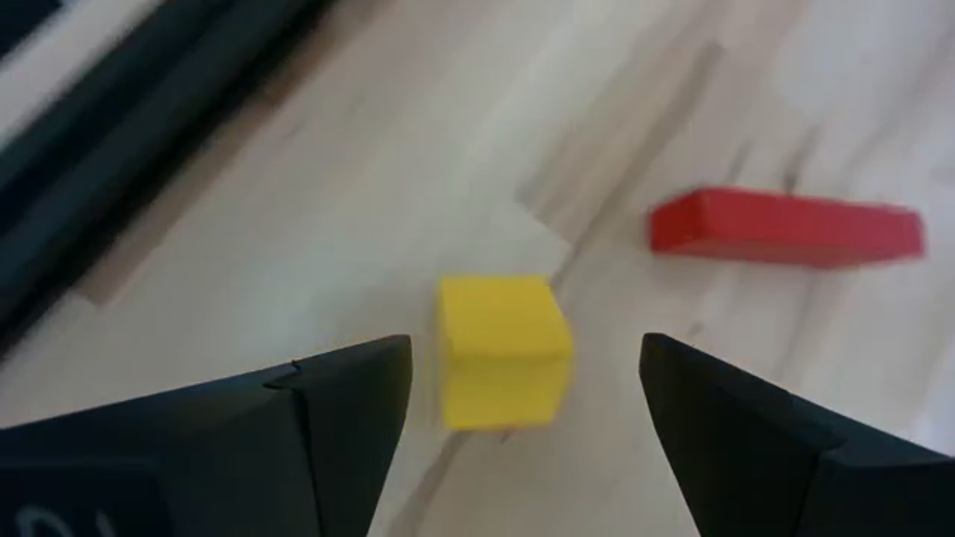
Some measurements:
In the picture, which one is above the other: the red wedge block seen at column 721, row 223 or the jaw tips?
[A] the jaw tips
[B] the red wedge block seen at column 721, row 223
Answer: B
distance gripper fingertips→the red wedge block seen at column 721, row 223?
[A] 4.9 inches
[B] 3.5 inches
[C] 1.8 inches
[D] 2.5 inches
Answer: D
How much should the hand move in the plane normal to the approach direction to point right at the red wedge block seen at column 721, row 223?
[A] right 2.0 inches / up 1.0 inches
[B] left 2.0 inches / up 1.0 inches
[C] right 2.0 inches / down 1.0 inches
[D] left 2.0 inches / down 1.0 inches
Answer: A
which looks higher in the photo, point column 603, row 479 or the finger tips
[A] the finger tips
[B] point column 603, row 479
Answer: A
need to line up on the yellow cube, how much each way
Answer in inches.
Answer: Left 0.2 inches / up 0.2 inches
